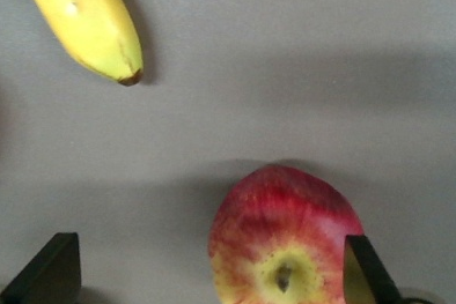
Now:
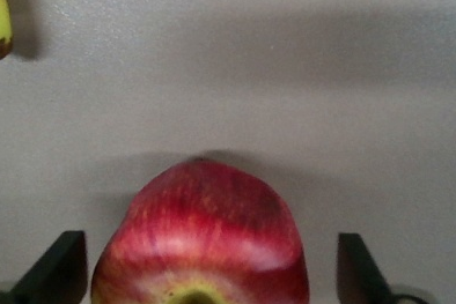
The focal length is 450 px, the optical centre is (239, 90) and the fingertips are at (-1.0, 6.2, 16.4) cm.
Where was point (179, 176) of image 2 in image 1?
[272, 174]
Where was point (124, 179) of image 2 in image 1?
[215, 179]
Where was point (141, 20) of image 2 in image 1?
[235, 57]
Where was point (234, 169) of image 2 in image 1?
[304, 173]
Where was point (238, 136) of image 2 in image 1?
[306, 149]
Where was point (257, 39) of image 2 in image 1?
[323, 75]
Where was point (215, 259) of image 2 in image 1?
[307, 230]
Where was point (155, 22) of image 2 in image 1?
[246, 59]
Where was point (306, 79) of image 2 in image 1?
[359, 106]
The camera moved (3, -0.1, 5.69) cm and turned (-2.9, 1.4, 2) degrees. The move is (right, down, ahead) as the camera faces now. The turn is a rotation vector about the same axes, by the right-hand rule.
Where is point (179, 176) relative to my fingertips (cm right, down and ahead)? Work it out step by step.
Match in image 1: (272, 174)
Lens distortion: small
With the camera's turn undone = (272, 174) rotated by (2.9, -1.4, -2) degrees = (263, 150)
Parallax in x = 263 - 179 = 84 px
Pixels from centre = 263 - 239 = 24 px
Depth = (focal length * move right - pixels from centre * move ahead) / parallax = (450 * 3 - 24 * 5.69) / 84 = (1350 - 136.56) / 84 = 1213.44 / 84 = 14.4 cm
Right of the camera = (x - centre x) * depth / focal length = (179 - 239) * 14.4 / 450 = -1.9 cm
Down from the camera = (y - centre y) * depth / focal length = (176 - 90) * 14.4 / 450 = 2.8 cm
From the fingertips = (right, down, depth) - fingertips = (-1.9, 2.8, 14.4) - (-1.0, 6.2, 16.4) = (-0.9, -3.4, -2.0) cm
Between the fingers? no
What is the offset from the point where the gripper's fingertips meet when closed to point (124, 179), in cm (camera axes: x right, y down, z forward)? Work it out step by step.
Match in image 1: (215, 179)
Lens distortion: small
With the camera's turn undone = (215, 179) rotated by (2.9, -1.4, -2) degrees = (207, 157)
Parallax in x = 207 - 124 = 83 px
Pixels from centre = 207 - 239 = -32 px
Depth = (focal length * move right - pixels from centre * move ahead) / parallax = (450 * 3 - (-32) * 5.69) / 83 = (1350 - (-182.08)) / 83 = 1532.08 / 83 = 18.5 cm
Right of the camera = (x - centre x) * depth / focal length = (124 - 239) * 18.5 / 450 = -4.7 cm
Down from the camera = (y - centre y) * depth / focal length = (179 - 90) * 18.5 / 450 = 3.7 cm
From the fingertips = (right, down, depth) - fingertips = (-4.7, 3.7, 18.5) - (-1.0, 6.2, 16.4) = (-3.7, -2.5, 2.1) cm
Between the fingers? no
